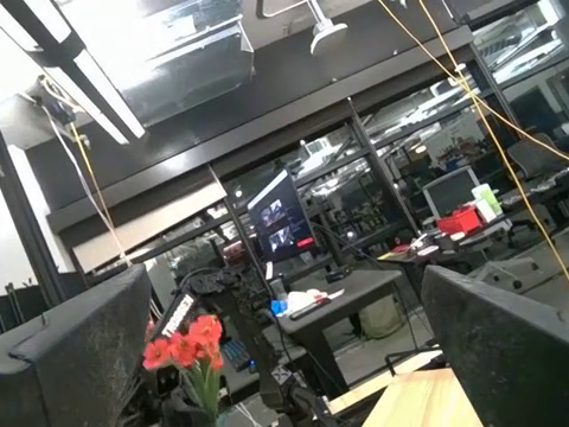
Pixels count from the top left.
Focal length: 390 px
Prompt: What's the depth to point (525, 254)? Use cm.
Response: The depth is 387.0 centimetres.

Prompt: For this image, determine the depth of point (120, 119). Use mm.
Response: Roughly 2358 millimetres from the viewpoint.

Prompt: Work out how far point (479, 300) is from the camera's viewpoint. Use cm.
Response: Roughly 8.7 centimetres from the viewpoint.

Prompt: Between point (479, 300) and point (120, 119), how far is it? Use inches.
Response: ~102.0 inches

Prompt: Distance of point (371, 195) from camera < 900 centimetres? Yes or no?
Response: Yes

